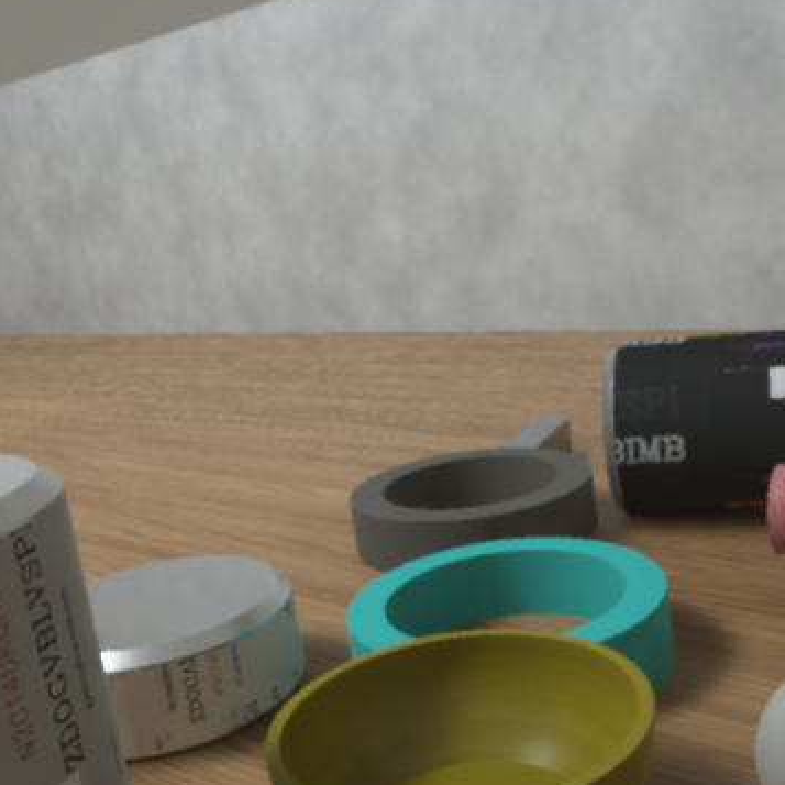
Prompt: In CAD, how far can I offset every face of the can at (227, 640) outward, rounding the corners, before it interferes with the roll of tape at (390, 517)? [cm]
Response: 6.8

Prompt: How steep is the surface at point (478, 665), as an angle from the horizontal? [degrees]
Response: 79

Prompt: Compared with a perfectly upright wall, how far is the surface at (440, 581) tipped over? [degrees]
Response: 0

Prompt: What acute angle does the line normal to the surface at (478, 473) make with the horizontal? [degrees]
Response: 0

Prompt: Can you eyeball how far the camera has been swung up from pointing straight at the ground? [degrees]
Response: 79

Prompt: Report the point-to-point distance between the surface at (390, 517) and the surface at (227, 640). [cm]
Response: 12.7

